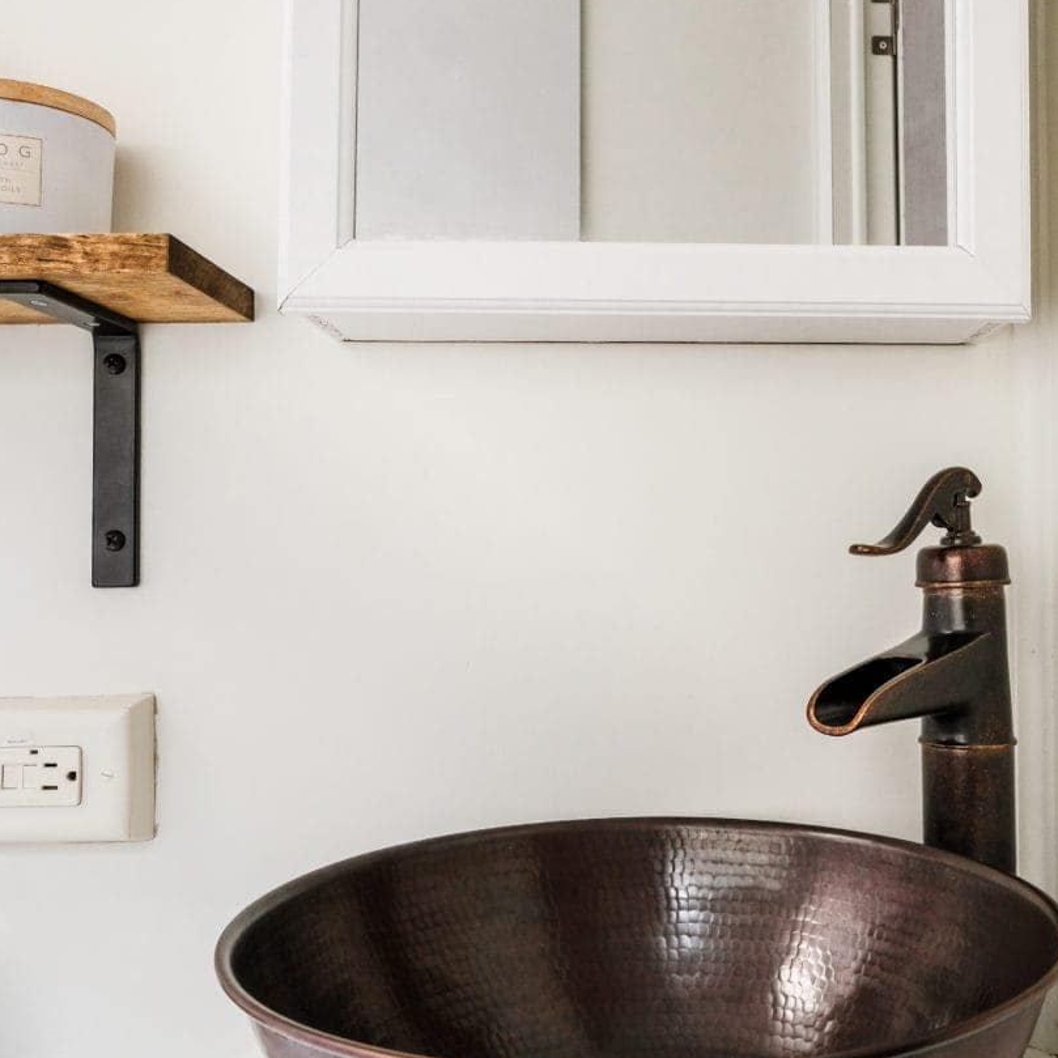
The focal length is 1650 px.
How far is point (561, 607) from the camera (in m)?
0.96
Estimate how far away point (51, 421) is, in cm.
94.2
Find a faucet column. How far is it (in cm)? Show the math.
Location: (980, 717)
Opposite edges: (964, 547), (980, 862)
Size in pixels = √((980 − 964)² + (862 − 547)²) = 315 px
Actual size ≈ 16.1 cm
Depth = focal length × actual size ÷ size in pixels = 1650 × 16.1 ÷ 315 = 84.3 cm
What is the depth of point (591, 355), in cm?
94.8
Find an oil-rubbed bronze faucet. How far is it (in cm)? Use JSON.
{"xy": [948, 688], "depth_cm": 82.3}
